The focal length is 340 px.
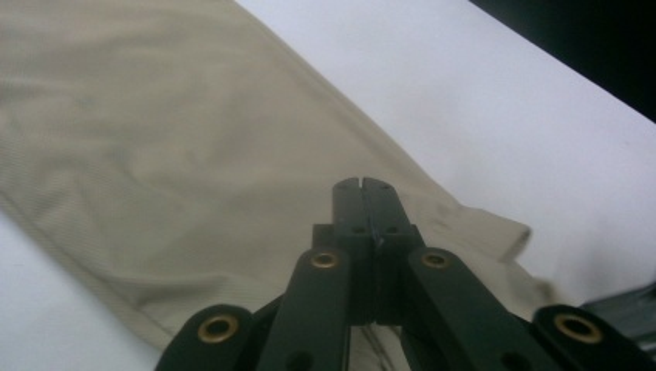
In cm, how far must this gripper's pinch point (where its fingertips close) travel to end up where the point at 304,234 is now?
4.8

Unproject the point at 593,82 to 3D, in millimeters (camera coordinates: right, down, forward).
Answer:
(316, -123, 397)

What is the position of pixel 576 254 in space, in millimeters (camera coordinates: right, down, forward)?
(156, 43, 210)

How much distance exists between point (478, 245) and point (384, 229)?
0.129 metres

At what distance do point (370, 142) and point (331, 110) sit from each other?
0.108 feet

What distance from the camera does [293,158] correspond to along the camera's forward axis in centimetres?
18.3

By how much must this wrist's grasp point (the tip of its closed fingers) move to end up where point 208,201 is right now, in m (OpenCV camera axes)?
(-0.063, 0.000, 0.035)

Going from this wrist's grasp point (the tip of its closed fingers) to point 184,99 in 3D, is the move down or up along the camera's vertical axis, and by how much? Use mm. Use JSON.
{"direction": "up", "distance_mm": 55}

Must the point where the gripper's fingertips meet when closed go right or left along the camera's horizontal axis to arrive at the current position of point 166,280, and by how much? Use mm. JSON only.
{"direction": "left", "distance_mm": 62}

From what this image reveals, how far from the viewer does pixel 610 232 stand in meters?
0.232

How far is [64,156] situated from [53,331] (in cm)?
7.2

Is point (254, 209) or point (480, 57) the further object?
point (480, 57)

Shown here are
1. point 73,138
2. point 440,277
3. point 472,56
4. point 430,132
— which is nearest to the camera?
point 440,277

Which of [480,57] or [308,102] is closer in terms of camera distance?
[308,102]

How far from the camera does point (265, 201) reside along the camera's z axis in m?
0.160

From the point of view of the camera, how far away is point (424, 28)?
0.332 metres

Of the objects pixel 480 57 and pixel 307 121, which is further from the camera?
pixel 480 57

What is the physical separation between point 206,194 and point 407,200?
0.351ft

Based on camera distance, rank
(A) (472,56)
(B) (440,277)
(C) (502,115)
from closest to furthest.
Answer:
1. (B) (440,277)
2. (C) (502,115)
3. (A) (472,56)

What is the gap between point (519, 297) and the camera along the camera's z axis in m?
0.175

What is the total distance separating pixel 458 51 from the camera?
0.325 m

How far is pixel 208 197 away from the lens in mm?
152

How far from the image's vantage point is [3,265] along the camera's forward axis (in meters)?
0.118

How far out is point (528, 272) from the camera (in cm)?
18.9

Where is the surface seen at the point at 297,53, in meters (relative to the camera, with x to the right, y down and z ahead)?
(-0.022, -0.096, 0.242)

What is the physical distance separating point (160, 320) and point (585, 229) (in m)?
0.258
